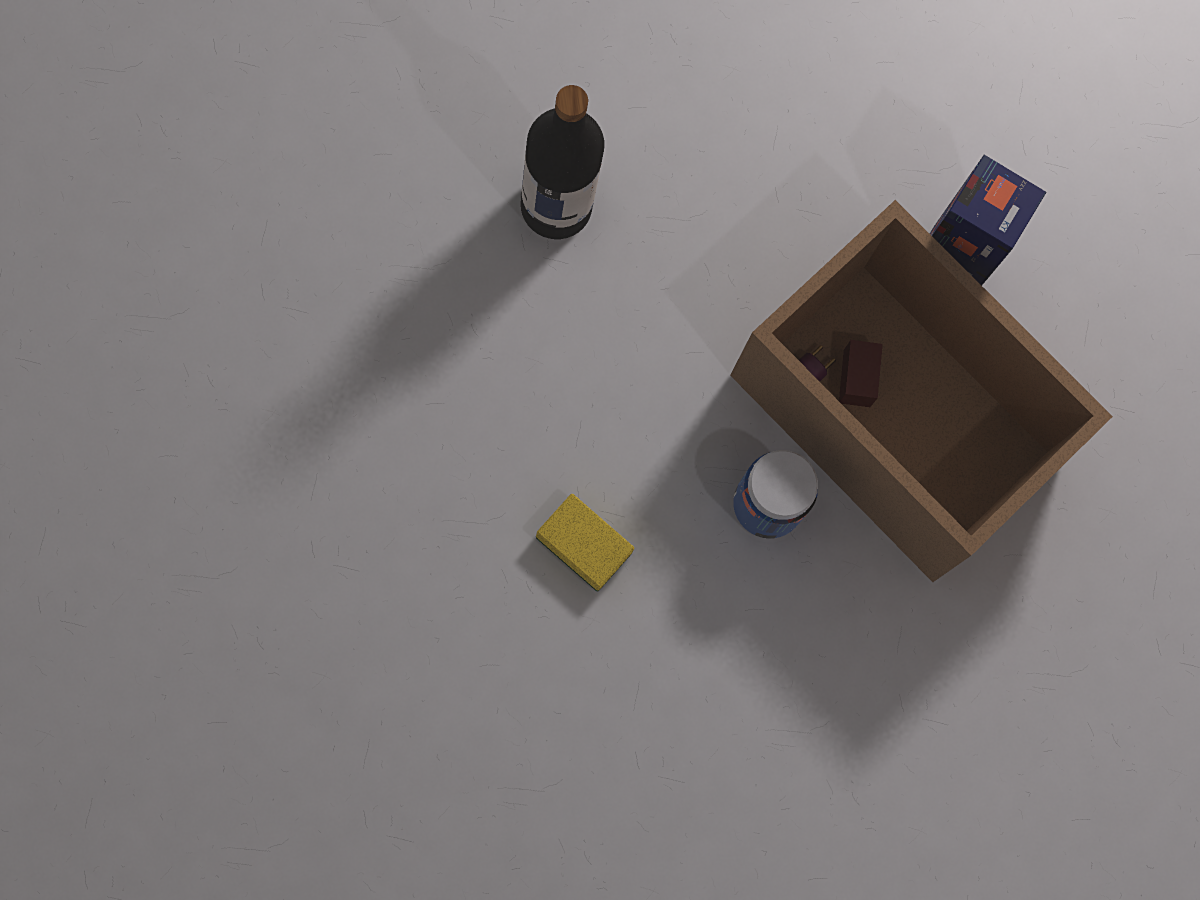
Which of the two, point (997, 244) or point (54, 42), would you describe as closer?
point (997, 244)

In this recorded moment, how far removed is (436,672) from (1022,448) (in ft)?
2.14

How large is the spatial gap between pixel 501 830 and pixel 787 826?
28.6 cm

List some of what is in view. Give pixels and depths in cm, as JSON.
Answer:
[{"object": "block", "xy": [860, 373], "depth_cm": 223.6}, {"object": "box", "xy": [987, 217], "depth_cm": 209.1}]

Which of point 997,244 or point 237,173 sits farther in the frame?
point 237,173

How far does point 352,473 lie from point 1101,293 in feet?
2.68

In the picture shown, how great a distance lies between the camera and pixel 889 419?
2.27 metres

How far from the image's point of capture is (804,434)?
7.269 ft

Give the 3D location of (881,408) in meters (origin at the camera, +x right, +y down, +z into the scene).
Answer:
(0.294, -0.043, 2.272)

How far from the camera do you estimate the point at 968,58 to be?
2.37 metres

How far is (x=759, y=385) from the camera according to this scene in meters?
2.21

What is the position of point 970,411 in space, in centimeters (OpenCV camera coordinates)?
(38.8, -4.0, 227.8)

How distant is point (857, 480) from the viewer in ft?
7.17

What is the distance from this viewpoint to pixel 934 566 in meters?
2.19

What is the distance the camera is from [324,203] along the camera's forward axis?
7.484 ft

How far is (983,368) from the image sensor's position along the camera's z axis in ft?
7.37

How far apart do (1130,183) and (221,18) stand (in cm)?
99.2
